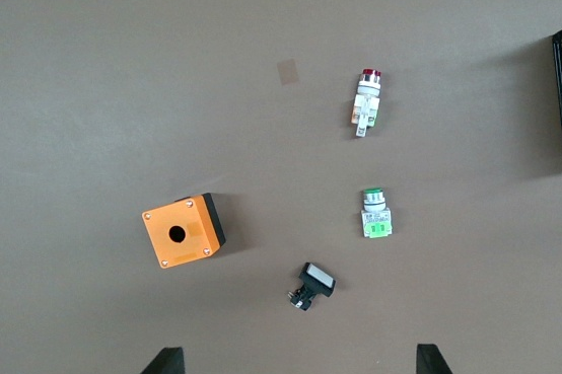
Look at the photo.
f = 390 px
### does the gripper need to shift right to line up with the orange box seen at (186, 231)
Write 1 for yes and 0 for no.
0

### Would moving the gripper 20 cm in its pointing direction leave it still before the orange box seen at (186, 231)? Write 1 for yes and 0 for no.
1

